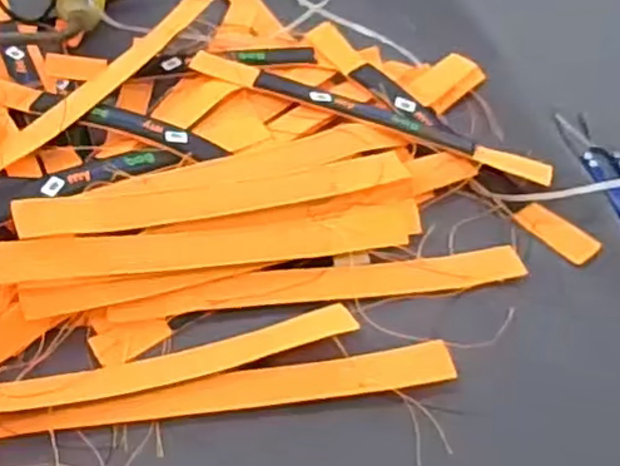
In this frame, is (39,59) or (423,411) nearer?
(423,411)

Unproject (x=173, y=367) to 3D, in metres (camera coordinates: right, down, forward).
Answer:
(-0.066, 0.065, 0.347)

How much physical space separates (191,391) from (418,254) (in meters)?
0.153

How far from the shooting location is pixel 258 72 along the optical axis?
0.481 meters

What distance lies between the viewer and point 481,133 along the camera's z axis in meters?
0.502

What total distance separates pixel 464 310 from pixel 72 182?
0.217 m

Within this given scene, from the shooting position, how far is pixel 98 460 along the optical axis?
314mm

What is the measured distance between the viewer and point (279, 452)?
1.108 ft

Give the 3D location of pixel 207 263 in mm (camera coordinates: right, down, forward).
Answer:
(-54, 16, 378)

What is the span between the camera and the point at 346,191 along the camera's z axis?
430mm

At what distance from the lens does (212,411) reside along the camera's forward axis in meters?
0.340

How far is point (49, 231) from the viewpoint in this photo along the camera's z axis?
1.131 ft

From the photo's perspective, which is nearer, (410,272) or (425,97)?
(410,272)

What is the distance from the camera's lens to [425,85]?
51.1 cm

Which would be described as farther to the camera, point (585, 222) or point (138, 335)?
point (585, 222)

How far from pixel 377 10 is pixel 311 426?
345 mm

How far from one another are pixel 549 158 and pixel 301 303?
189 mm

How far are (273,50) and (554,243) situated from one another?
0.209 m

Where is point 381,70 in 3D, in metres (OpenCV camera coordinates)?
(0.043, -0.106, 0.516)

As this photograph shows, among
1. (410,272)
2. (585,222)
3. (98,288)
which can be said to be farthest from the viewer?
(585,222)

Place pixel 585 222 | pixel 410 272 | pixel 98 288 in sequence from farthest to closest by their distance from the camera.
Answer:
1. pixel 585 222
2. pixel 410 272
3. pixel 98 288

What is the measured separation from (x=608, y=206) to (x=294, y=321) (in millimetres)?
200

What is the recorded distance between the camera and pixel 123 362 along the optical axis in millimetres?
348
